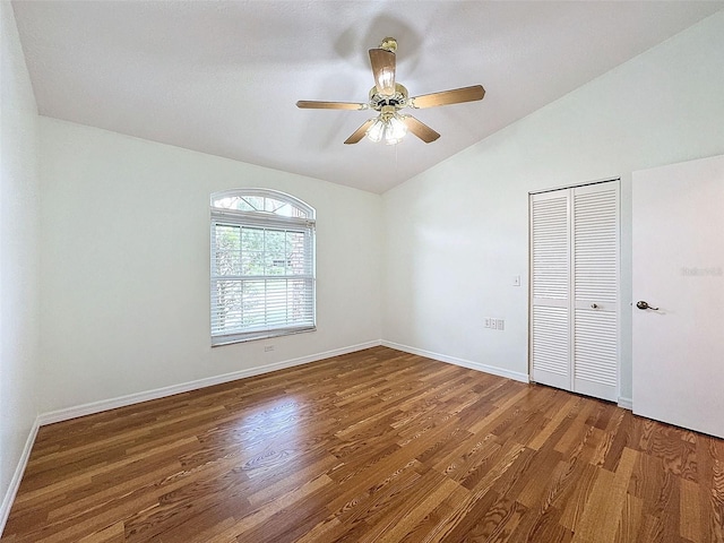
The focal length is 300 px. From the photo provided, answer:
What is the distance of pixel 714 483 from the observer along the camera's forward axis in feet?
5.82

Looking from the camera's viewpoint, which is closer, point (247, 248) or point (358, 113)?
point (358, 113)

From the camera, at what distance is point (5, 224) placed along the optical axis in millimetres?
1573

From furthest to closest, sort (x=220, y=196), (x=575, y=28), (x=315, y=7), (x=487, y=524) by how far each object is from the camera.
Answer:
(x=220, y=196) → (x=575, y=28) → (x=315, y=7) → (x=487, y=524)

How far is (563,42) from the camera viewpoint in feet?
7.89

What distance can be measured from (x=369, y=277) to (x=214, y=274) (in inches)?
92.2

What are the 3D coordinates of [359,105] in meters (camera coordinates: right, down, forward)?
(-0.02, -1.21, 2.18)

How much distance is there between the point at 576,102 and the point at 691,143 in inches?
40.4

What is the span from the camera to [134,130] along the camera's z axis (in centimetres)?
278

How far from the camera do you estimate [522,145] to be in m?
3.40

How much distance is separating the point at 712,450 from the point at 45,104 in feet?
18.4

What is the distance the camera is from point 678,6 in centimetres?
222

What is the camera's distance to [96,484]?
5.88ft

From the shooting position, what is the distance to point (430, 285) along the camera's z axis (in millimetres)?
4348

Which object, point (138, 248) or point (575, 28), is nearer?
point (575, 28)

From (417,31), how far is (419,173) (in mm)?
2365

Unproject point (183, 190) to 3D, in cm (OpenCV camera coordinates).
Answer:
(-188, -85, 315)

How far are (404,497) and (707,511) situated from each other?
1574 millimetres

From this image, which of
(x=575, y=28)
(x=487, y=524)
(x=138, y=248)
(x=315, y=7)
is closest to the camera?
(x=487, y=524)

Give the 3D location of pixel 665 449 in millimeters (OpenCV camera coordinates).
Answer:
(2152, 1262, 2115)

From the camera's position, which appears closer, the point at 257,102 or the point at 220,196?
the point at 257,102

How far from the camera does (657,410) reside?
251cm

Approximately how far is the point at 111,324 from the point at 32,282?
0.69 meters
